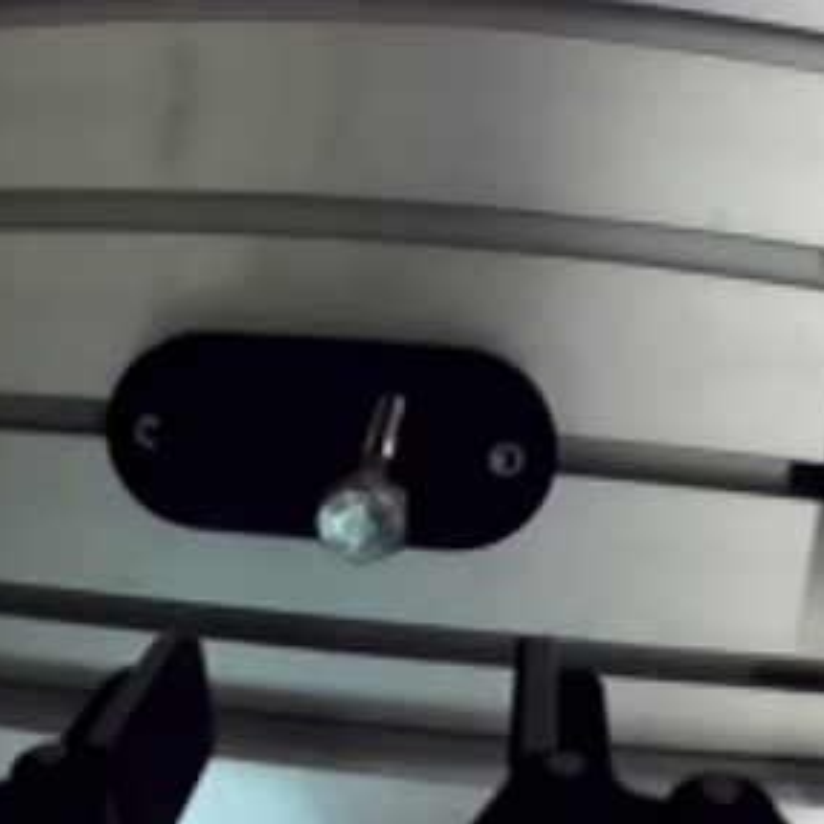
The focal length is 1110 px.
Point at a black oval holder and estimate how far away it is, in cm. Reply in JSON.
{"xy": [239, 406], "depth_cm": 23.5}
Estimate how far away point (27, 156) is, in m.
0.224
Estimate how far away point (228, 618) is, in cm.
26.8
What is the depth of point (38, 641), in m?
0.266
